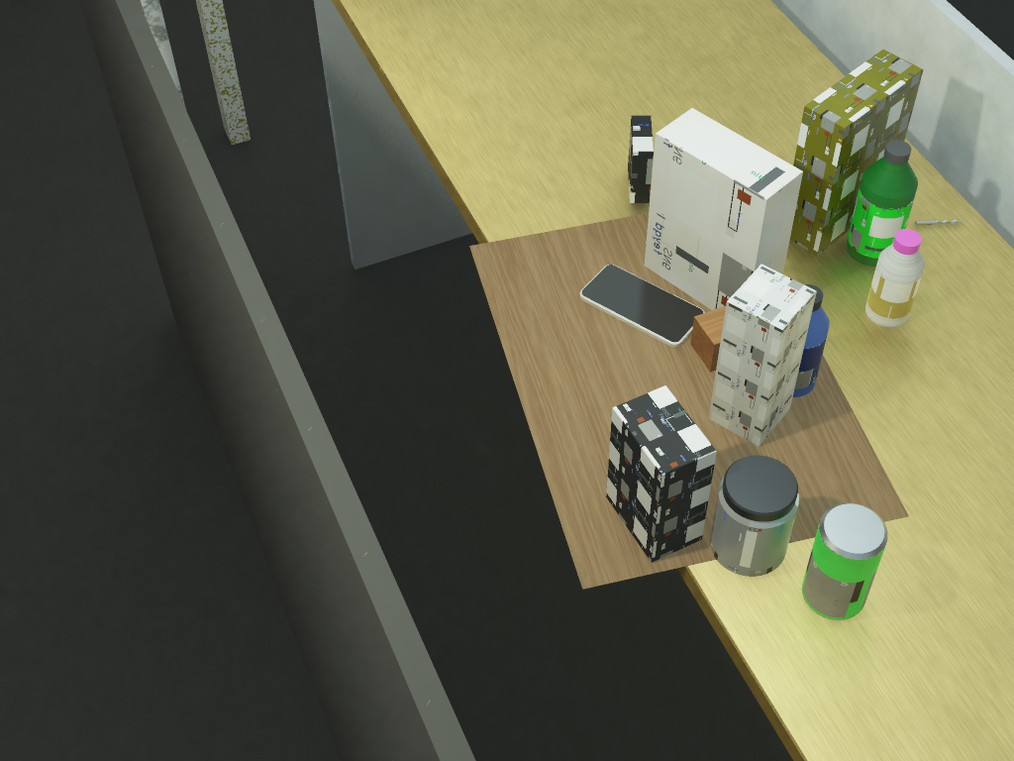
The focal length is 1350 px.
From where the camera stands, is the surface at [266, 147] or the bottle located at [882, 203] closer?
the bottle located at [882, 203]
The box located at [716, 208] and the surface at [343, 134]: which one is nearer to the camera?
the box located at [716, 208]
Distance of the surface at [212, 760] from the lens? (in m)
2.03 m
How far away does the surface at [425, 590] sit from the point where this was shot? (in m)
2.21 m
